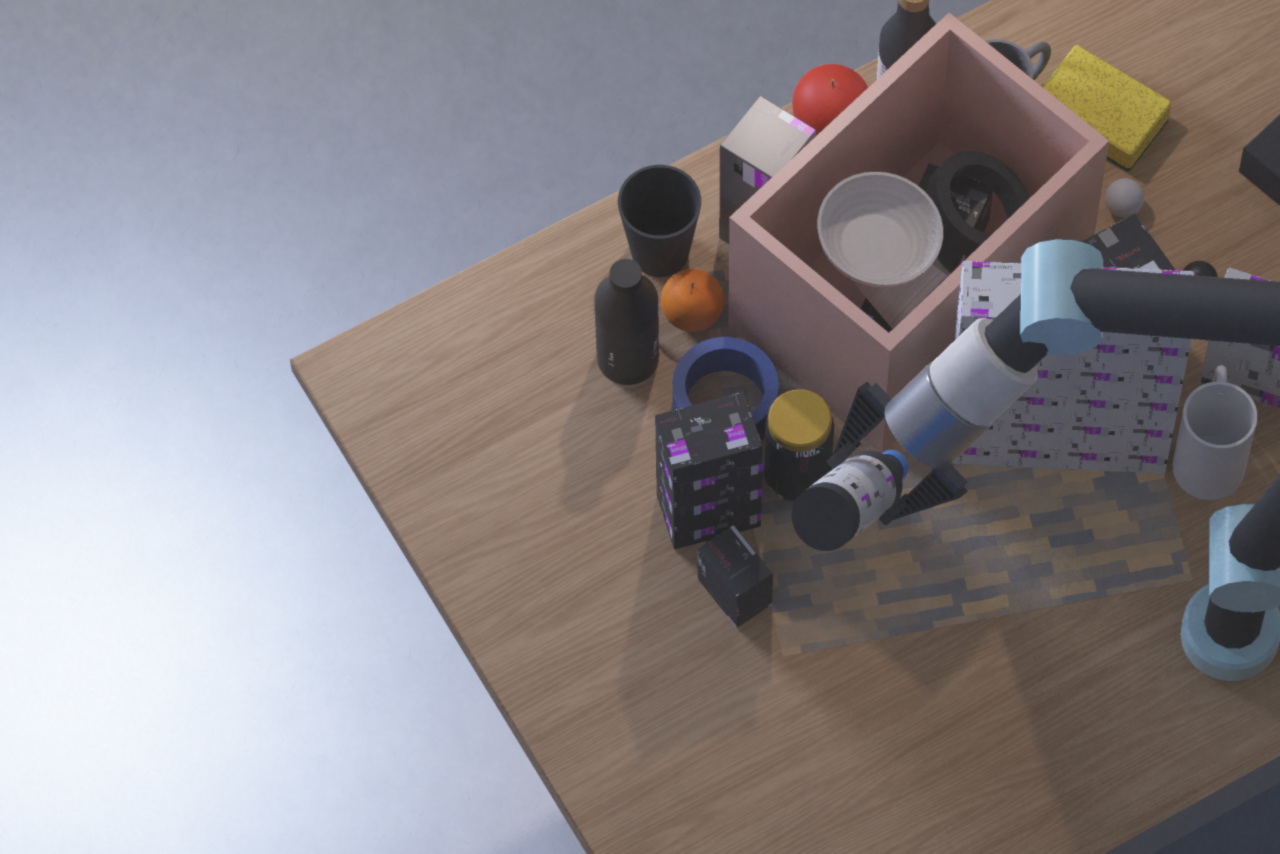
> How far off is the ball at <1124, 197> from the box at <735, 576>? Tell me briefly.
I'd say 1.8 feet.
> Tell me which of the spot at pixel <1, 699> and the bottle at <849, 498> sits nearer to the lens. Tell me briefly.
That's the bottle at <849, 498>.
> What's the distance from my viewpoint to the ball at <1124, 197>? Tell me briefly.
Its depth is about 15.7 feet.
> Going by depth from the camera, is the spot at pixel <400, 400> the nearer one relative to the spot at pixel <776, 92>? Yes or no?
Yes
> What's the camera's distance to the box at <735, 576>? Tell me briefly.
Maybe 15.0 feet.
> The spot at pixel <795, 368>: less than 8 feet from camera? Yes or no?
No
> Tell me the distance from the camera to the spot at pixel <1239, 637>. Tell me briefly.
Estimated at 14.9 feet.
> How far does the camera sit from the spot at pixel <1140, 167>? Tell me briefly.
I'd estimate 15.9 feet.
